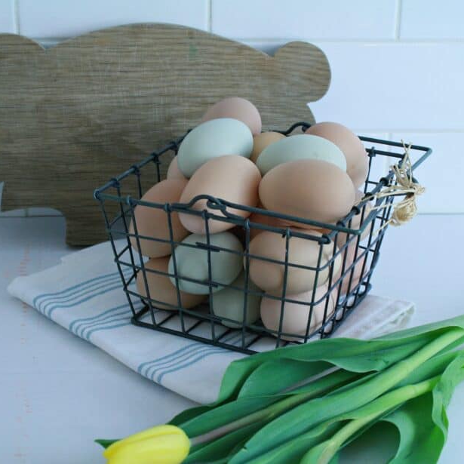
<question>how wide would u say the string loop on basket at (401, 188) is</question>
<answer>3.2 cm</answer>
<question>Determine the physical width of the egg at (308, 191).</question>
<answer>4.1 cm</answer>
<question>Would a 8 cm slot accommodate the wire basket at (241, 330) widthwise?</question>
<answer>Nope</answer>
